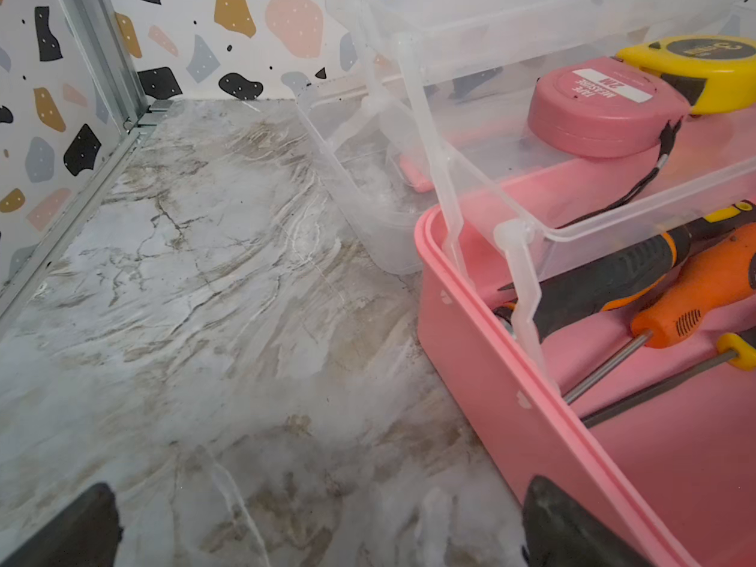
To point right at the yellow tape measure at (720, 70), I need to shift 18.2cm right and 8.2cm up.
The remaining forward travel before the fingers are even with the yellow tape measure at (720, 70) is 14.0cm.
